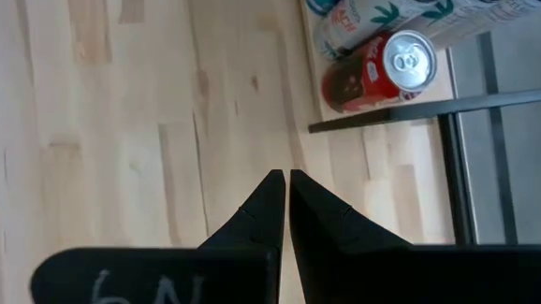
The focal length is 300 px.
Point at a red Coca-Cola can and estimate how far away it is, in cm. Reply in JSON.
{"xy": [387, 71], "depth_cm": 25.5}
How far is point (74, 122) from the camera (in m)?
0.356
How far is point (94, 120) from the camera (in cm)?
36.1
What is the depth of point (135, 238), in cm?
36.3
